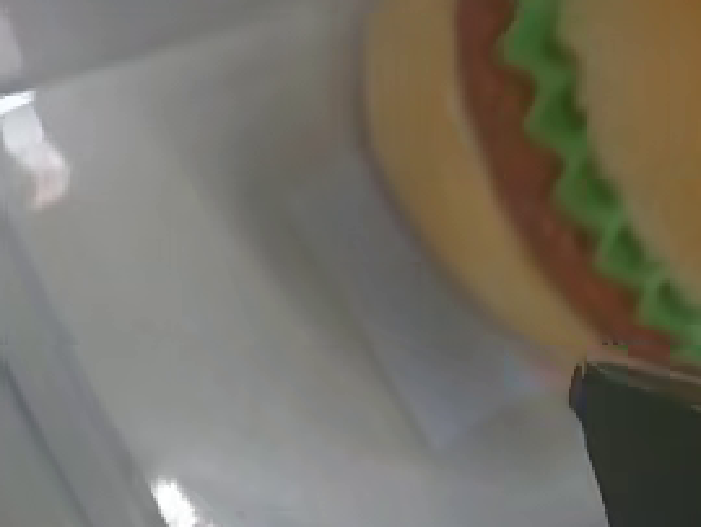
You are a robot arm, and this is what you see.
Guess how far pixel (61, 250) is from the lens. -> 0.151m
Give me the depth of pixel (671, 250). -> 0.151m
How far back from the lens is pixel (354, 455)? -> 0.159m
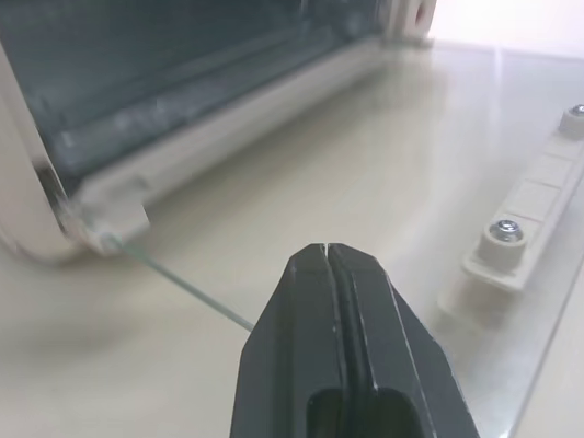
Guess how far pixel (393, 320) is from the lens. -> 0.068m
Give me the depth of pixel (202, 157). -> 0.198m
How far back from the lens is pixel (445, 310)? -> 0.160m
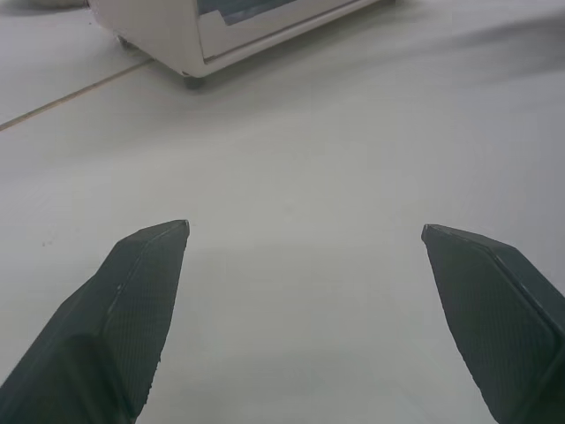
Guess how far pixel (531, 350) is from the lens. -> 0.060m
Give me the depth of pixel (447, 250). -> 0.090m
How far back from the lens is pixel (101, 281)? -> 0.065m
